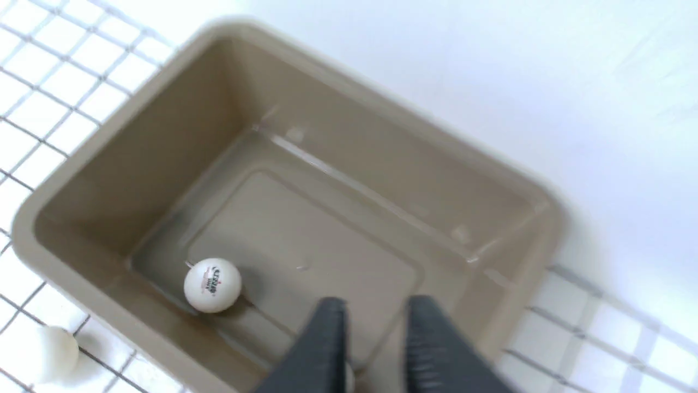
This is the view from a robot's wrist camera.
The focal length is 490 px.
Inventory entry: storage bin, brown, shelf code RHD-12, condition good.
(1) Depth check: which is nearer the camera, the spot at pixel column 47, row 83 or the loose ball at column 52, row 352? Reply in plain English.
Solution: The nearer one is the loose ball at column 52, row 352.
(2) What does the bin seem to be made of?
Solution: Brownish-grey plastic
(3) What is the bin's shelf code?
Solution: The bin's shelf code is RHD-12.
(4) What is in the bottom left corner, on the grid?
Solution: It is a plain-looking white ball.
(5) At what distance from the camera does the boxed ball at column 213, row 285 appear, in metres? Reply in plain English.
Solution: Its depth is about 0.356 meters.
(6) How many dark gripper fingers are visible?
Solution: Two fingers
